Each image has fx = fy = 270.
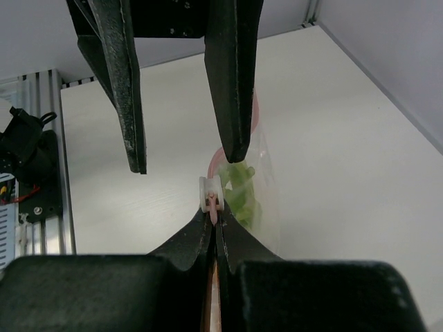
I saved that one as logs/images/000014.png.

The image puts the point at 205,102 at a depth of 61.1 cm.
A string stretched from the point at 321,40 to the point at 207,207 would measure 75.5 cm.
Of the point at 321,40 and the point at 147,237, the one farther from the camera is the point at 321,40.
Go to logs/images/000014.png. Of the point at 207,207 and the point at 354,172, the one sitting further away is the point at 354,172.
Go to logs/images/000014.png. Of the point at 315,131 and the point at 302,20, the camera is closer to the point at 315,131.
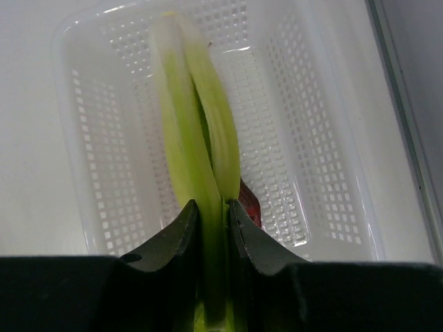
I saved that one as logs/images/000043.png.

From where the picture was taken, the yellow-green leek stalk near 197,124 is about 14.8 cm away.
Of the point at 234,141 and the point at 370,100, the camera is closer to the point at 234,141.
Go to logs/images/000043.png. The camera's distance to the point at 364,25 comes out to 35.9 cm.
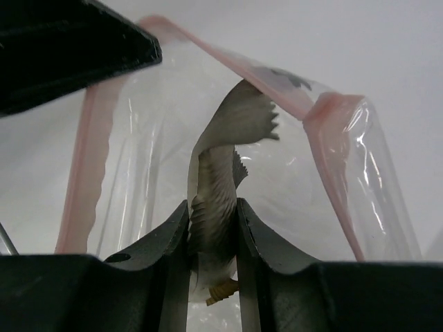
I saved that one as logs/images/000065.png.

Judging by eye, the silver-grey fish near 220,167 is 10.7 cm from the camera.
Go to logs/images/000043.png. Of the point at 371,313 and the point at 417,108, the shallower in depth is the point at 371,313.
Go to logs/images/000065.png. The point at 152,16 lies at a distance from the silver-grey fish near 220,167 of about 43.5 cm.
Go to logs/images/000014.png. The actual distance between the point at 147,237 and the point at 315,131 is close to 39.2 cm.
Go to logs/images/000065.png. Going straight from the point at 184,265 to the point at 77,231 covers 29.2 cm.
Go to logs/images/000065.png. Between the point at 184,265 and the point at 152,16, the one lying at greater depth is the point at 152,16.
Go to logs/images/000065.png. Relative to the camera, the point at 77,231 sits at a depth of 33.7 cm.
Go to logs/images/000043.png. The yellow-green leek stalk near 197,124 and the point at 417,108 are 34.2 cm apart.
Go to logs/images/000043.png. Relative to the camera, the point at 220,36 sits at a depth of 34.3 cm.
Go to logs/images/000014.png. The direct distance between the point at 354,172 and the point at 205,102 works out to 34.1 cm.
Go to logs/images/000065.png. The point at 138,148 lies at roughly 36.9 cm from the camera.
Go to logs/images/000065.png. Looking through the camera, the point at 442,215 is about 32.3 cm away.
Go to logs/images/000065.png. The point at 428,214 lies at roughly 32.4 cm from the camera.
